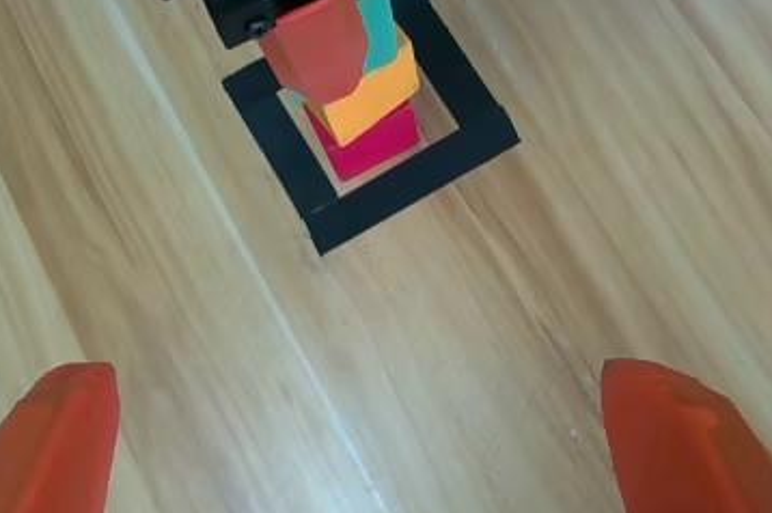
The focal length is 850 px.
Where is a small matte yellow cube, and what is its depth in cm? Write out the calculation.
Position in the image: (387, 87)
Endpoints: (327, 127), (414, 57)
Apparent size = √((414 - 327)² + (127 - 57)²) = 112 px
Real size ≈ 4.2 cm
Depth = focal length × real size / apparent size = 850 × 4.2 / 112 = 31.9 cm
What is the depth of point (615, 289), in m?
0.354
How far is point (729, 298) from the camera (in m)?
0.345
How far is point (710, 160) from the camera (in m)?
0.355
